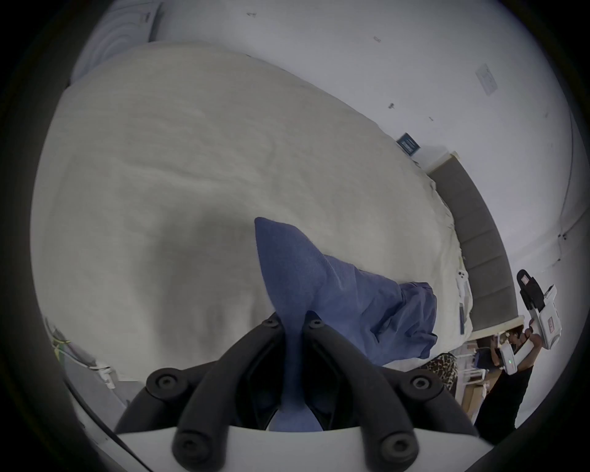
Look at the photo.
The z-distance from the camera to the surface at column 293, row 357 is 3.2 in.
When the surface at column 277, row 330 and the surface at column 301, row 290 are compared by camera distance, the farther is the surface at column 301, row 290.
The photo places the surface at column 251, row 225 at a depth of 7.9 in.
The distance between the lens and the surface at column 244, row 332 is 6.0 in.
From the viewpoint of this photo, the surface at column 162, row 352 is 4.1 in away.
The surface at column 197, row 354 sits 4.8 in from the camera.
The segment joining the surface at column 244, row 332 and the surface at column 293, row 357 has a length of 3.6 in.
